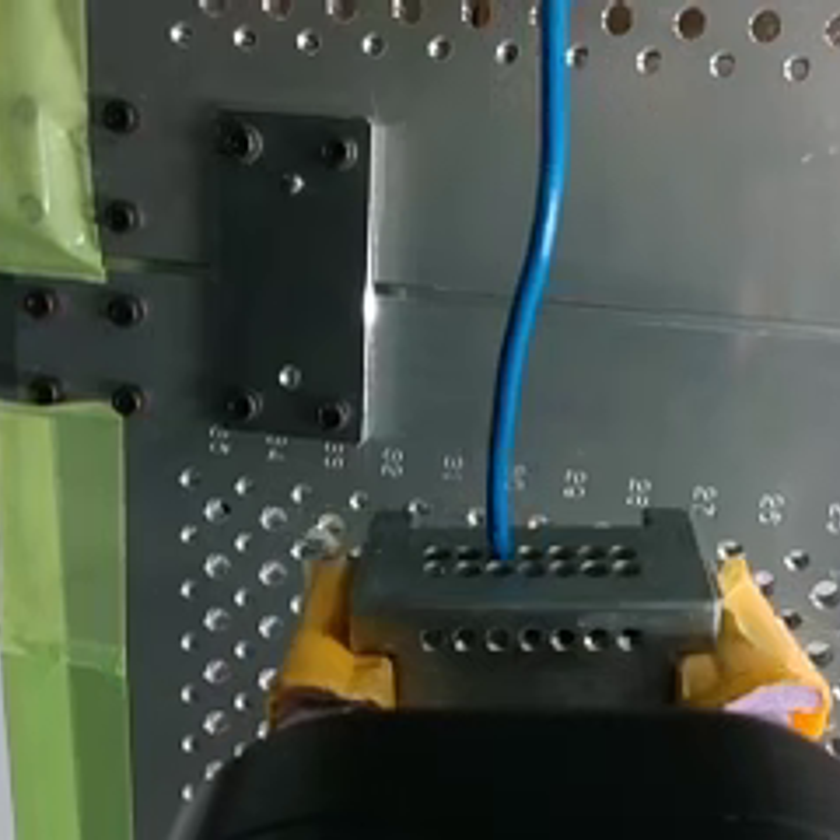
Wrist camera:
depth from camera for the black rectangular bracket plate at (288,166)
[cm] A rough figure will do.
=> 32 centimetres
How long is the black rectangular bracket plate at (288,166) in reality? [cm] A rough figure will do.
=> 10 centimetres
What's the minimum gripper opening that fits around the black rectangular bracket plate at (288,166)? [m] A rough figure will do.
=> 0.05 metres
